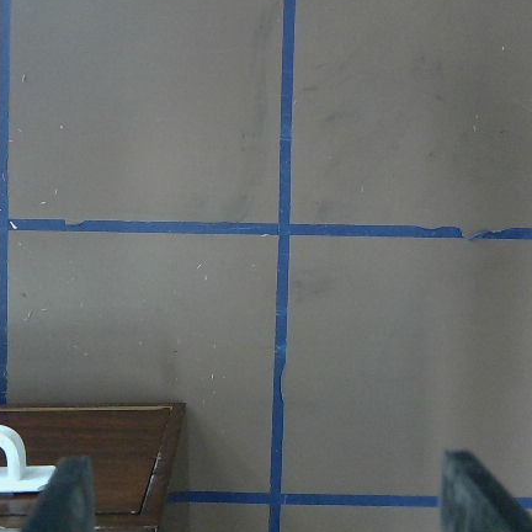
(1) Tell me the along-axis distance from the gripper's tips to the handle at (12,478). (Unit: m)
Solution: The handle at (12,478) is 0.187 metres ahead.
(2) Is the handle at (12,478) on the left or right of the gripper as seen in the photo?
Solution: Easy: left.
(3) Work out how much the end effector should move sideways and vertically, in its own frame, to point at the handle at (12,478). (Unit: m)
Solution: Go 0.143 metres left and 0.098 metres down.
